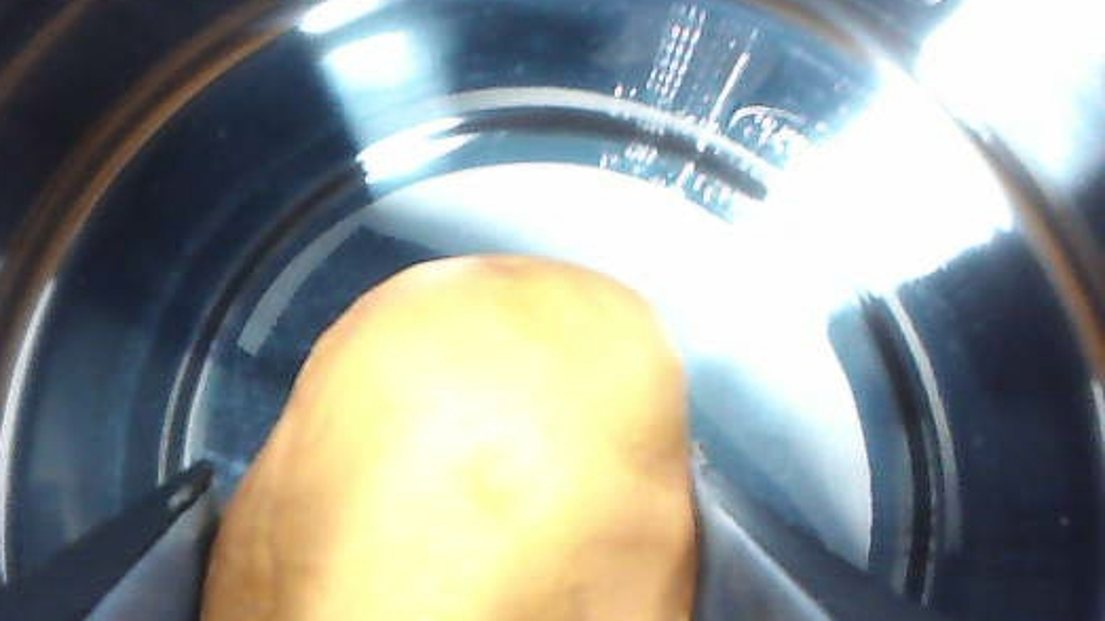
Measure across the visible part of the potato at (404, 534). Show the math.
Actual size ≈ 6.0 cm
Endpoints: (218, 534), (696, 534)
Apparent size = 696 − 218 = 478 px
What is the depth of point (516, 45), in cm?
17.6
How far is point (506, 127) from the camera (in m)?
0.192
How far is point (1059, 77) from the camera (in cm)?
13.4
